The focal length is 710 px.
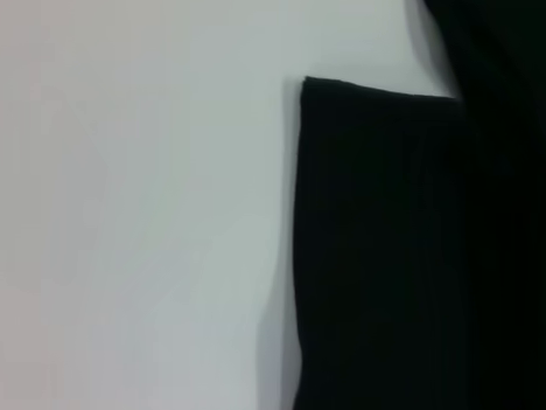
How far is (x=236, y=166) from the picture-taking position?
0.23 metres

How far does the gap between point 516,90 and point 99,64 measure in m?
0.15

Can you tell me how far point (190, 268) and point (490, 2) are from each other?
0.17 metres

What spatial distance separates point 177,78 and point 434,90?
0.10 meters

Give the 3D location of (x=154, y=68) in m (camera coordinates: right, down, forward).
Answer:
(-0.039, -0.045, 0.235)

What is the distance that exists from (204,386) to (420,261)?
8.6 centimetres

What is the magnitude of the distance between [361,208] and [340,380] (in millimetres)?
59

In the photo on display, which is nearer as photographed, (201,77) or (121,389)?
(121,389)

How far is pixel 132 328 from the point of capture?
195 millimetres

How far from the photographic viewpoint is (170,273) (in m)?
0.21

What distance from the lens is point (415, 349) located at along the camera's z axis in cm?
22.3

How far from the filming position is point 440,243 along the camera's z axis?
0.802 feet

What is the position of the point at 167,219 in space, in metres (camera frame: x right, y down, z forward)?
(-0.032, 0.004, 0.213)

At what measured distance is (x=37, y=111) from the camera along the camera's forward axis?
213 millimetres

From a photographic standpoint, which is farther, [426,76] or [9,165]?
[426,76]

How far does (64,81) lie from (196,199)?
0.178 ft

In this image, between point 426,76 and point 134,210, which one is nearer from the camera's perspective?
point 134,210

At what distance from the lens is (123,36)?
23.6 centimetres

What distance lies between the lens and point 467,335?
0.762ft

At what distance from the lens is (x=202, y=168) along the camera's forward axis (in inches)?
8.87

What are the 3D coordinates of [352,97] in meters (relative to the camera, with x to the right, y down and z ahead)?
(0.028, -0.038, 0.257)
